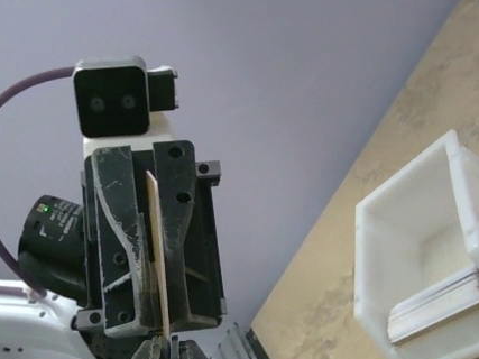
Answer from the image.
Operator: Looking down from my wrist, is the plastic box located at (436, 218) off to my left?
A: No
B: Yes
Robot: A: No
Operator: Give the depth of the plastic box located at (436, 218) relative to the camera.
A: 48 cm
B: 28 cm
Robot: A: 48 cm
